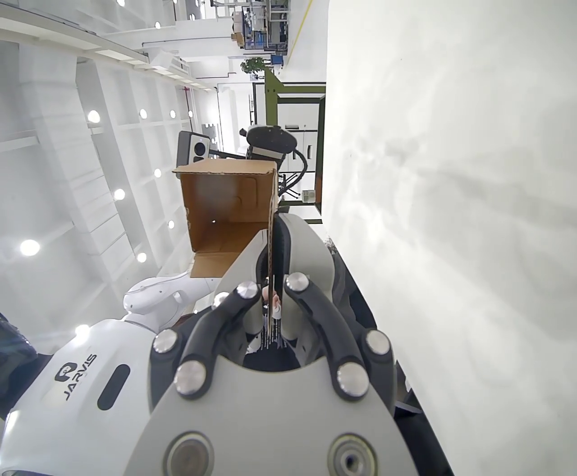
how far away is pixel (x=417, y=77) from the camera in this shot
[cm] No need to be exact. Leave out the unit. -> 23
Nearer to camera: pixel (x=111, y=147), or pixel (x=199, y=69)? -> pixel (x=111, y=147)
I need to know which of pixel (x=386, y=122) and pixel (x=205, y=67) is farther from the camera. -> pixel (x=205, y=67)
